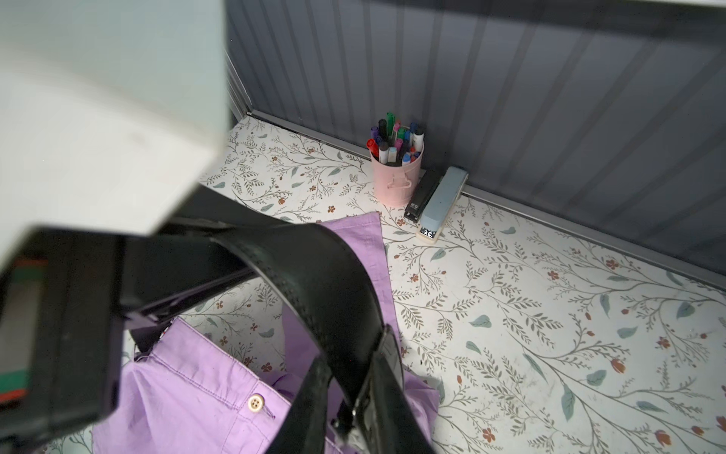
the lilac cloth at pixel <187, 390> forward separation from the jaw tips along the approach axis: 9 centimetres
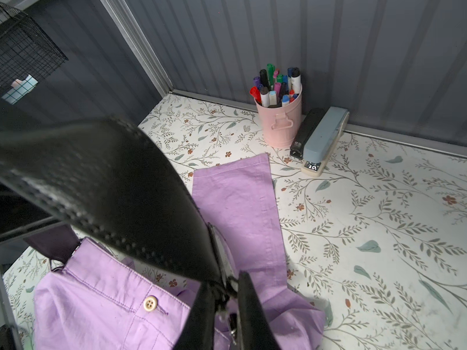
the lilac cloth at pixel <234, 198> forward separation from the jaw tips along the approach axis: 29 centimetres
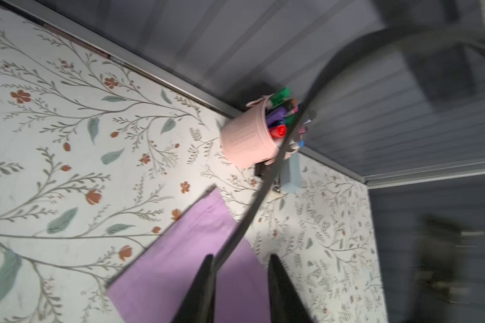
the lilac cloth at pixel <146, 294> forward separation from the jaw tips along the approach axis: 9 centimetres
